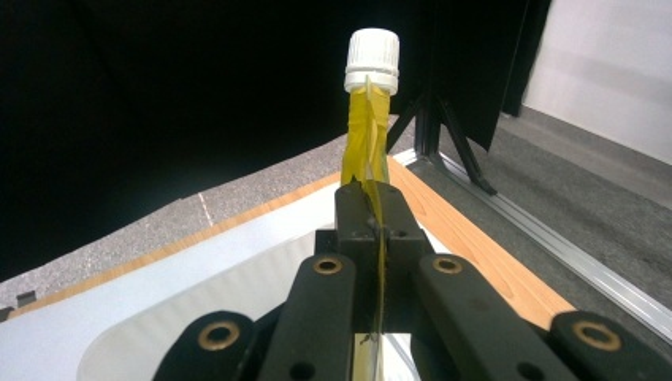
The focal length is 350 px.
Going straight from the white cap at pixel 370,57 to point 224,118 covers 117.0 centimeters.
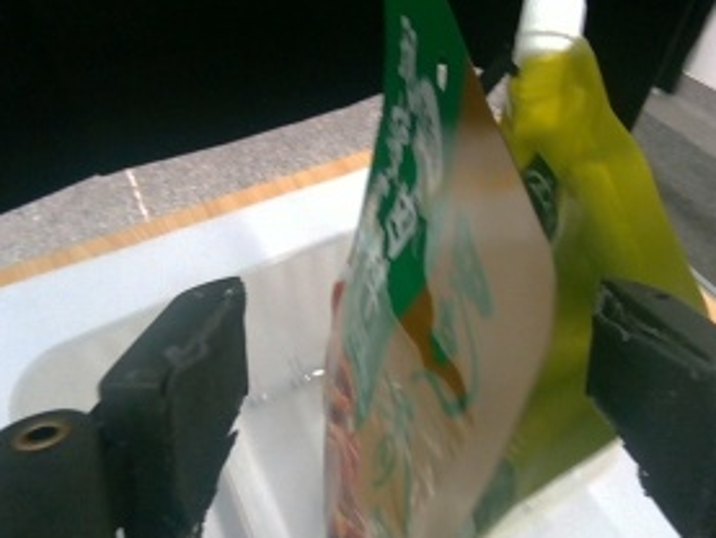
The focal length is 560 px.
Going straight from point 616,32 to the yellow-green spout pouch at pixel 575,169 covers 123.2 centimeters.
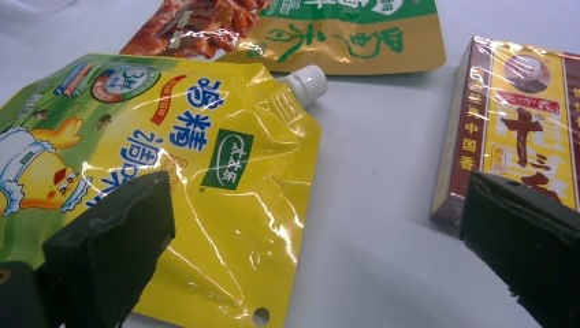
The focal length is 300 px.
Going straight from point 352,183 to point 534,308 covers 9.8 centimeters.
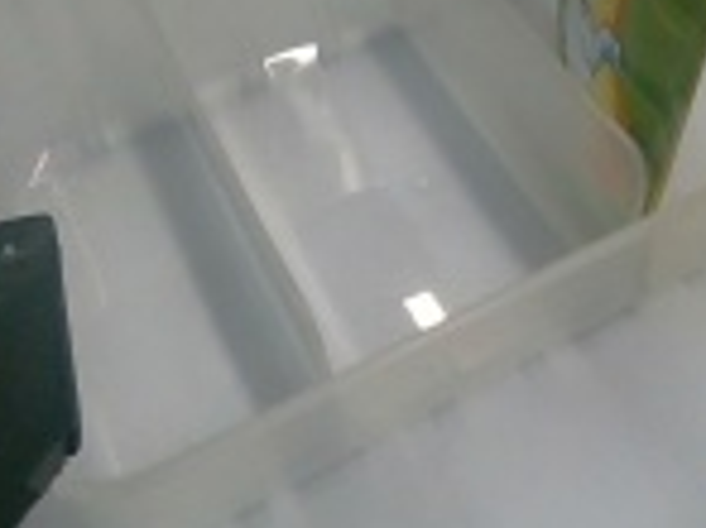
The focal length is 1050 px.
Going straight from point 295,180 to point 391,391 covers 9.5 centimeters.
